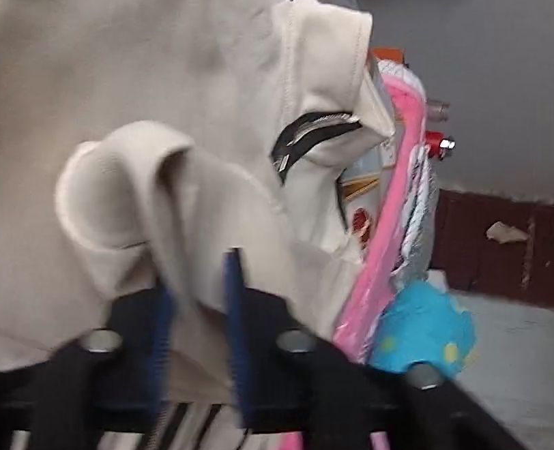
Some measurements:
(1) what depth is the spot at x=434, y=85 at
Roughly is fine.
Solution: 226 cm
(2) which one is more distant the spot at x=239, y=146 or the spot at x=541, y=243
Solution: the spot at x=541, y=243
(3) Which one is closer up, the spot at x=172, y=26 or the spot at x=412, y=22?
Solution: the spot at x=172, y=26
